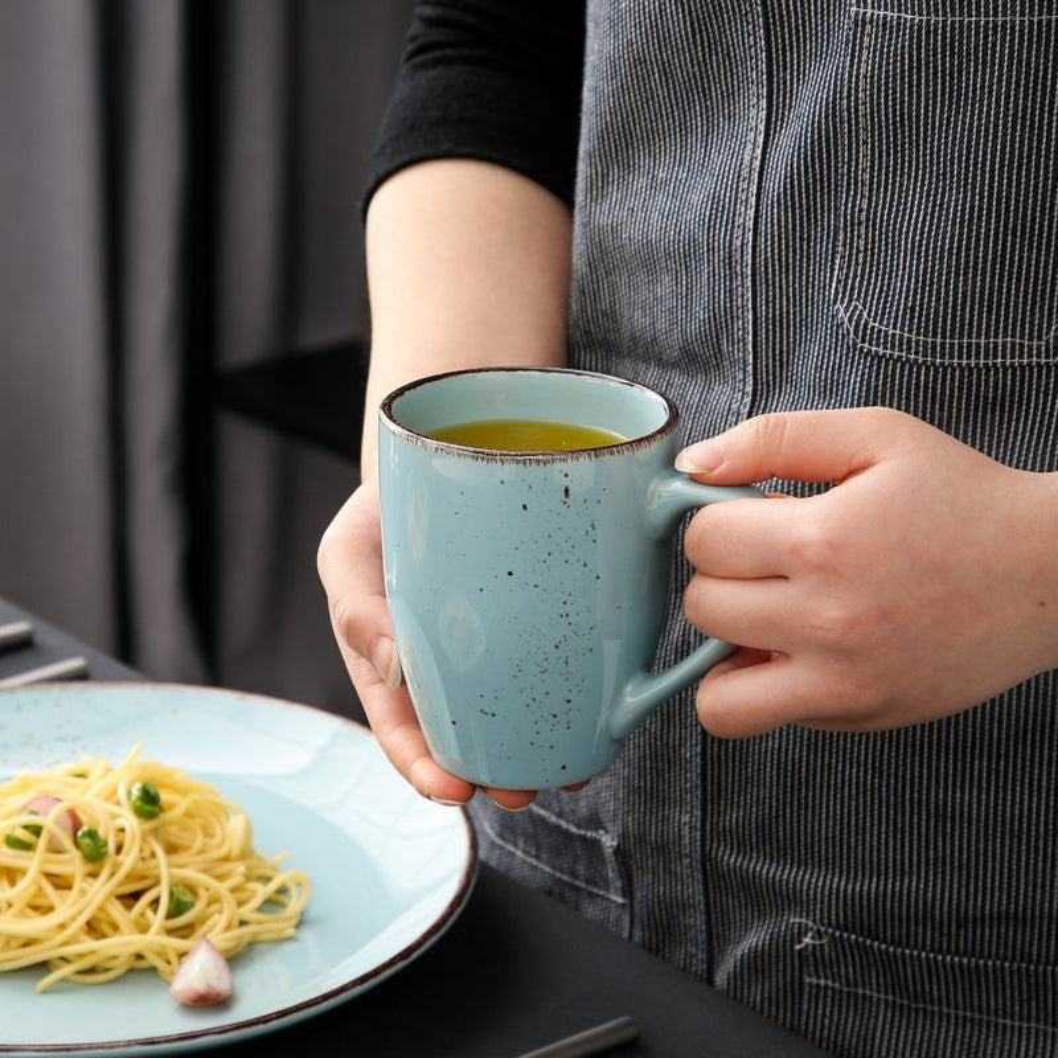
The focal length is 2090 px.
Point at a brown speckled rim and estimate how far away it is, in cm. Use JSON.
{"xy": [519, 455], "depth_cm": 56.0}
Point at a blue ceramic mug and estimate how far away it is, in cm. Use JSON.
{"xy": [533, 570], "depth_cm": 57.4}
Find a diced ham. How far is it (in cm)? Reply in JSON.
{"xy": [203, 976], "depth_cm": 66.8}
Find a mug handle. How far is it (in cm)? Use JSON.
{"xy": [708, 652], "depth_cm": 61.0}
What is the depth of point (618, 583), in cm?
58.8
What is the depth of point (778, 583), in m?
0.584
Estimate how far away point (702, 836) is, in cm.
78.8
